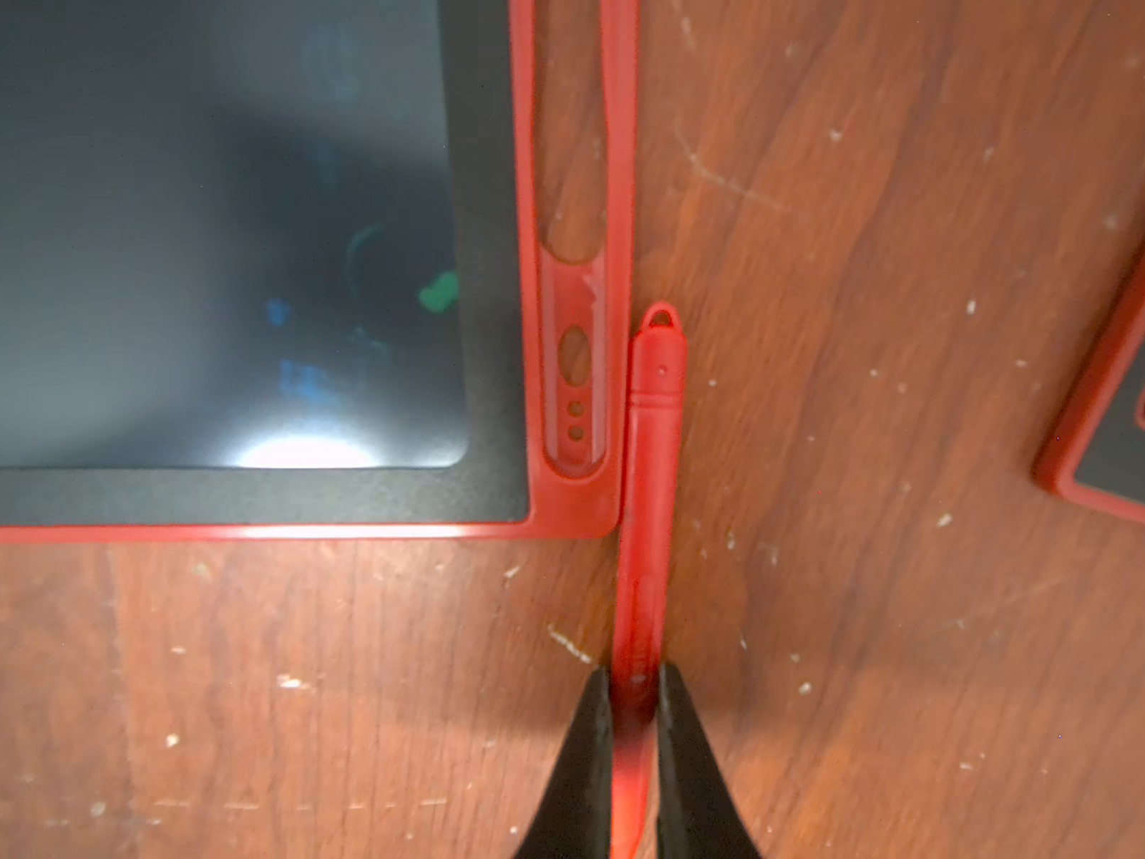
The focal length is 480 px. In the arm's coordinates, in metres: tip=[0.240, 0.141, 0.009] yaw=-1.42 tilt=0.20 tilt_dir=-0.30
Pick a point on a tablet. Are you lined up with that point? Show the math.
Tablet: at (268, 335)
Going straight down, the gripper lands at: (647, 699)
Error right in the picture ≈ -0.057 m
Error up in the picture ≈ 0.067 m
Picture right, in the arm's axes = (cos(yaw), sin(yaw)) = (cos(-1.42), sin(-1.42)) = (0.150, -0.989)
Picture up, in the arm's axes = (-sin(yaw), cos(yaw)) = (0.989, 0.150)
Move = error right × picture right + error up × picture up = -0.057 × (0.150, -0.989) + 0.067 × (0.989, 0.150) = (0.058, 0.066) m
Goal = tip + move = (0.240, 0.141) + (0.058, 0.066) = (0.298, 0.207) m
Length of the move = √(0.058² + 0.066²) = 0.088 m
Lined up (within 0.02 m)? 0.088 ≥ 0.02, so no
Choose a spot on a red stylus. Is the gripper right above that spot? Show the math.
Red stylus: at (658, 344)
Going straight down, the gripper lands at: (647, 699)
Error right in the picture ≈ 0.000 m
Error up in the picture ≈ 0.066 m
Picture right, in the arm's axes = (cos(yaw), sin(yaw)) = (cos(-1.42), sin(-1.42)) = (0.150, -0.989)
Picture up, in the arm's axes = (-sin(yaw), cos(yaw)) = (0.989, 0.150)
Move = error right × picture right + error up × picture up = 0.000 × (0.150, -0.989) + 0.066 × (0.989, 0.150) = (0.065, 0.010) m
Goal = tip + move = (0.240, 0.141) + (0.065, 0.010) = (0.305, 0.151) m
Length of the move = √(0.065² + 0.010²) = 0.066 m
Lined up (within 0.02 m)? 0.066 ≥ 0.02, so no
